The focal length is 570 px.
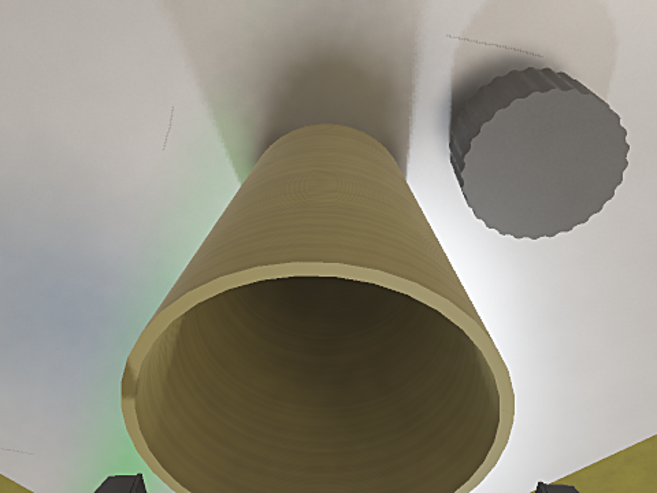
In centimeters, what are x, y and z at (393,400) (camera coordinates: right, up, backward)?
(1.9, -4.5, -16.7)

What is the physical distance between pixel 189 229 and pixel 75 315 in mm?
72

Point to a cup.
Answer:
(319,343)

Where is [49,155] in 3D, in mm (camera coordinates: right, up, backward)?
(-104, 34, -210)

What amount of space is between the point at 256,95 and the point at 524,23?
91mm

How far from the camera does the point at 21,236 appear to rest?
229mm

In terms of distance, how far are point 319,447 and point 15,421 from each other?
0.661ft

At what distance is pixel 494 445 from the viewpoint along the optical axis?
4.96 inches

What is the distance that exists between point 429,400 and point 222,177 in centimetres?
11.2

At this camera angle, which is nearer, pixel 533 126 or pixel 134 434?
pixel 134 434

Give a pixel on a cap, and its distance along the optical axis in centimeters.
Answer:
(537, 154), 18.0 centimeters

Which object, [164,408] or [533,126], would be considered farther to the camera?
[533,126]

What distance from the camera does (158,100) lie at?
0.651 feet

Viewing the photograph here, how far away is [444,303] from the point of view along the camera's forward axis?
10.6 cm

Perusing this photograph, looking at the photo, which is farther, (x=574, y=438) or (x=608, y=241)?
(x=574, y=438)

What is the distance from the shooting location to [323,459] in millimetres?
160

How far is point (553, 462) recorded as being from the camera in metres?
0.29

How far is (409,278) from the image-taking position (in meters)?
0.10

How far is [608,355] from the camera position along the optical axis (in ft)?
0.84
